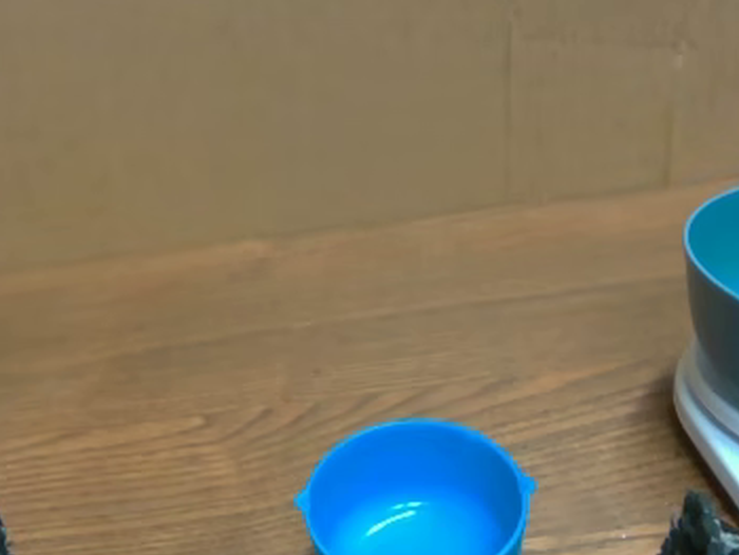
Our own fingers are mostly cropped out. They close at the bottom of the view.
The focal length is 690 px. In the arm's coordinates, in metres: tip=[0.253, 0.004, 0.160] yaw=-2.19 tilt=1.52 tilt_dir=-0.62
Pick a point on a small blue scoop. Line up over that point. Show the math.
Small blue scoop: at (417, 496)
Where the gripper would land: below the image
Gap right in the image ≈ 0.017 m
Gap up in the image ≈ 0.163 m
Image right, in the arm's axes = (cos(yaw), sin(yaw)) = (cos(-2.19), sin(-2.19)) = (-0.580, -0.814)
Image up, in the arm's axes = (-sin(yaw), cos(yaw)) = (0.814, -0.580)
Move = gap right · image right + gap up · image up = 0.017 · (-0.580, -0.814) + 0.163 · (0.814, -0.580) = (0.123, -0.108) m
Goal = tip + move = (0.253, 0.004) + (0.123, -0.108) = (0.376, -0.104) m
Length of the move = √(0.123² + (-0.108)²) = 0.164 m
Lined up to begin with (within 0.02 m)? 0.164 ≥ 0.02, so no
